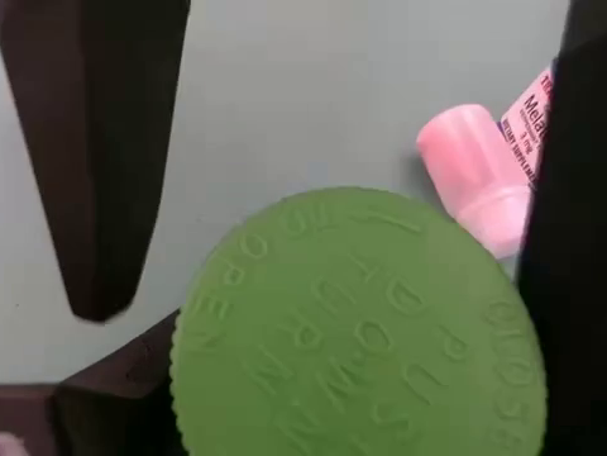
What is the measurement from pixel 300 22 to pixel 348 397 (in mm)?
230

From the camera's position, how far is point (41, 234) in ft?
0.500

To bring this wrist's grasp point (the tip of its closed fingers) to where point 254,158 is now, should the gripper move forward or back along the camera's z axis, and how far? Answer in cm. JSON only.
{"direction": "forward", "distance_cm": 7.8}

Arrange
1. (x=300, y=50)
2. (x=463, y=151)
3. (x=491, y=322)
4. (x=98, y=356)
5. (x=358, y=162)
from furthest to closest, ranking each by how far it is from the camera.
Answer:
(x=300, y=50)
(x=358, y=162)
(x=463, y=151)
(x=98, y=356)
(x=491, y=322)

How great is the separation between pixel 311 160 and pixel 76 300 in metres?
0.142

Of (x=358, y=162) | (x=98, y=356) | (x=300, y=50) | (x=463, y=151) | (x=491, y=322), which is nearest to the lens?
(x=491, y=322)

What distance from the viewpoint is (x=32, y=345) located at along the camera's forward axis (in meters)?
0.135

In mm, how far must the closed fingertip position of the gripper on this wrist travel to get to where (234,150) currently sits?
101

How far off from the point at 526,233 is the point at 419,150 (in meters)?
0.136

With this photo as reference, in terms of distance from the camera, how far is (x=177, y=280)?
0.509ft

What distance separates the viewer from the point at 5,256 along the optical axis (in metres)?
0.146

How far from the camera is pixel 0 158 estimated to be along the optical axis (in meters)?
0.162

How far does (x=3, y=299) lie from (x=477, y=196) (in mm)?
184

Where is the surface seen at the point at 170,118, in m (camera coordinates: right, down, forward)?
(-0.023, -0.019, 0.069)

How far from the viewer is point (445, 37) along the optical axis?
0.252m

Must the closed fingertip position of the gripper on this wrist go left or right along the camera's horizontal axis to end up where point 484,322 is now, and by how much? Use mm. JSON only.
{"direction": "right", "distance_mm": 22}

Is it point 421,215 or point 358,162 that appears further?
point 358,162

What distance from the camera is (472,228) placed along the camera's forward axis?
0.556 feet

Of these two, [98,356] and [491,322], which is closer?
[491,322]

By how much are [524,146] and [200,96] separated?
0.481ft

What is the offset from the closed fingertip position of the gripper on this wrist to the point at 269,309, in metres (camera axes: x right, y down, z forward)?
(-0.006, -0.008, -0.055)

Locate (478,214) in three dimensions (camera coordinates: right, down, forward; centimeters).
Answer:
(6.8, -0.5, 16.7)

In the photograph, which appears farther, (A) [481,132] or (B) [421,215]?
(A) [481,132]

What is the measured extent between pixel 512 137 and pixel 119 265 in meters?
0.176

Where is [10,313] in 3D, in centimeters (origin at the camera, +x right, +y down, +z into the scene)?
(-10.5, 3.1, 13.8)

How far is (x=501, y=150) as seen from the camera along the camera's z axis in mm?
174

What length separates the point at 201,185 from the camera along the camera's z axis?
0.576 ft
